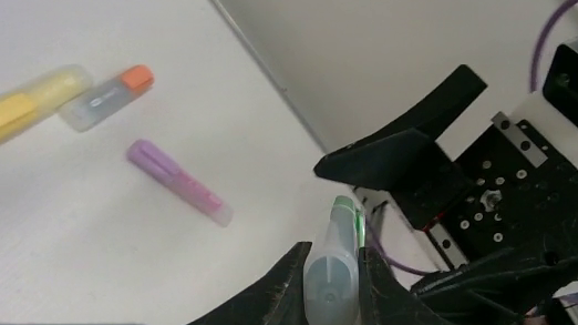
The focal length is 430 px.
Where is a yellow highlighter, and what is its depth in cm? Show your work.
Position in the image: (26, 105)
Endpoints: (30, 83), (48, 115)
Apparent span = sqrt((48 - 30)^2 + (115 - 83)^2) = 37 px
True span: about 2.7 cm
Depth = focal length * true span / apparent span = 430 * 2.7 / 37 = 31.4 cm
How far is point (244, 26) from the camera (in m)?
0.758
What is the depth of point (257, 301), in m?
0.093
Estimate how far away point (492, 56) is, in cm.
71.2
